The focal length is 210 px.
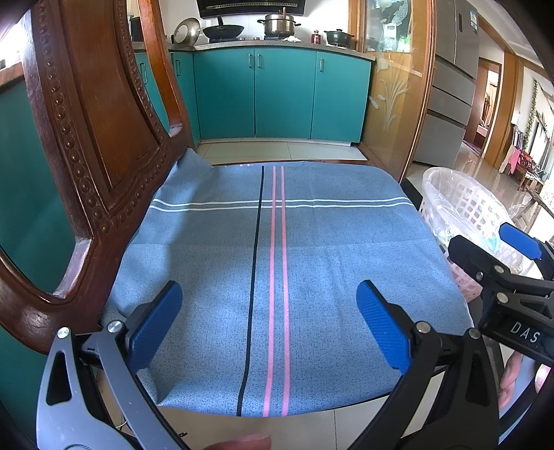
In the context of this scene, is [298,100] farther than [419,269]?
Yes

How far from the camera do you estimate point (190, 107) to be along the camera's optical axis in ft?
3.938

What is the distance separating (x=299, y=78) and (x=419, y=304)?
4.906ft

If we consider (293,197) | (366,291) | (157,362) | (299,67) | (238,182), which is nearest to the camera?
(366,291)

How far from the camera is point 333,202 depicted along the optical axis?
1.039ft

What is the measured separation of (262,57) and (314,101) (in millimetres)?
487

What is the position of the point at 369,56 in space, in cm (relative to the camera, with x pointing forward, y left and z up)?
(104.3, -72.6, 119.4)

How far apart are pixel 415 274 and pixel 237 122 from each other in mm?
1513

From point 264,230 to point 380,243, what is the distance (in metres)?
0.156

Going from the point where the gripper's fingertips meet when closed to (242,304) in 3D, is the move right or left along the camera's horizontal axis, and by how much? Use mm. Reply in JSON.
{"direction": "left", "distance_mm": 25}

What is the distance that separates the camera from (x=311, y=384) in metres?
0.137

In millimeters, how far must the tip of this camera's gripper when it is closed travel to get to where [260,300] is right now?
86

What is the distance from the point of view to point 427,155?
4.598 ft

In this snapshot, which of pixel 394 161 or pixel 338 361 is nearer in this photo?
pixel 338 361

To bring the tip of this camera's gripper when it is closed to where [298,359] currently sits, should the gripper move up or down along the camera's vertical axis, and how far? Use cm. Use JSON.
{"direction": "down", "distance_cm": 8.4}

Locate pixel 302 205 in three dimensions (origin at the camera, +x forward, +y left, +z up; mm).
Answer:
(313, -51, 26)

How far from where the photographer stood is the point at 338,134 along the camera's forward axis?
1508 millimetres

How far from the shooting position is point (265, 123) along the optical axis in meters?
1.450

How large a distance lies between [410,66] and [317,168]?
1112mm

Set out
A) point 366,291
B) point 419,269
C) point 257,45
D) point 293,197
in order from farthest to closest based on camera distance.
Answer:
point 257,45, point 293,197, point 419,269, point 366,291

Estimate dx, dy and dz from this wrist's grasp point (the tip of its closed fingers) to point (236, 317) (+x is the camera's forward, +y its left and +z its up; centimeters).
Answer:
(6.0, 3.1, -5.6)

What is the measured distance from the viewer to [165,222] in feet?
0.953

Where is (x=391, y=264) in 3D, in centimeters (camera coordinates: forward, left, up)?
(22.9, -15.3, -5.2)

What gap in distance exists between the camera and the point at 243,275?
0.227 metres

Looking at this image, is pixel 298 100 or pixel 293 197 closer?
pixel 293 197

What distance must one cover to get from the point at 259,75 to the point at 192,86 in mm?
464

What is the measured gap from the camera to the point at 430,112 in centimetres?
112.7
